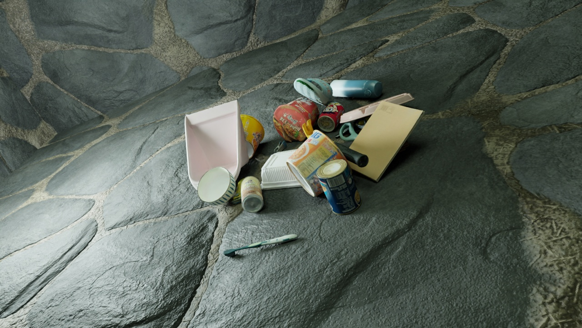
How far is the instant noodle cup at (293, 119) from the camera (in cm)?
141.4
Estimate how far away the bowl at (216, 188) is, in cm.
124.1
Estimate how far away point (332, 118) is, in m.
1.347
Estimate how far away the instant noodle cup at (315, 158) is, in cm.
107.3
